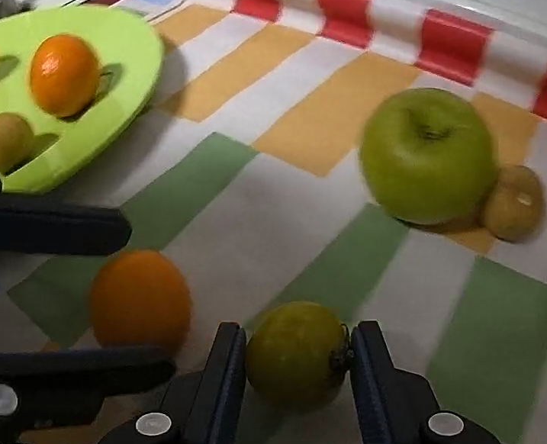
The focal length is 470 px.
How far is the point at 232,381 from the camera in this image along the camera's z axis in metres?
0.097

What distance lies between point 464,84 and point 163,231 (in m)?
0.176

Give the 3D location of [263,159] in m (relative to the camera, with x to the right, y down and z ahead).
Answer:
(-0.004, -0.026, 0.199)

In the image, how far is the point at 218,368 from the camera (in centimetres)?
9.9

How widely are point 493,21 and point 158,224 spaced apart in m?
0.191

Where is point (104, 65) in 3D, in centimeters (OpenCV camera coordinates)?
(-9.3, -8.5, 23.6)

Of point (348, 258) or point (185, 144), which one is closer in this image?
point (348, 258)

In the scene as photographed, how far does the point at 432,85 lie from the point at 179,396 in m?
0.209

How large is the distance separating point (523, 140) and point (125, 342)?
0.196 m

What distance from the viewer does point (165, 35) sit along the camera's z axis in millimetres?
283

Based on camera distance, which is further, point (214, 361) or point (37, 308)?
point (37, 308)

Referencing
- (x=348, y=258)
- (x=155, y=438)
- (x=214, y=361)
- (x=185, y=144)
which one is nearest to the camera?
(x=155, y=438)

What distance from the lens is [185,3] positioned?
1.039 ft

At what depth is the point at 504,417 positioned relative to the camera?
121mm

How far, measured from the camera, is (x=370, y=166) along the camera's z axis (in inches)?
6.33

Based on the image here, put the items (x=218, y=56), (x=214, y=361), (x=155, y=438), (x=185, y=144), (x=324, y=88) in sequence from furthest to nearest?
(x=218, y=56) → (x=324, y=88) → (x=185, y=144) → (x=214, y=361) → (x=155, y=438)

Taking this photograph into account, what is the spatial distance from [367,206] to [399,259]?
0.027 meters

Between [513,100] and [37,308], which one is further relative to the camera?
[513,100]

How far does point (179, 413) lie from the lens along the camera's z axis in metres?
0.086

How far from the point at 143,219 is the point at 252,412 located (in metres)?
0.087

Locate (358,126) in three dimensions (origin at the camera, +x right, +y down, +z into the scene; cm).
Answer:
(3.9, -4.4, 21.3)

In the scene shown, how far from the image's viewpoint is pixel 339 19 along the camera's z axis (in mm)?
256

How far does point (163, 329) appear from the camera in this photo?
0.408ft
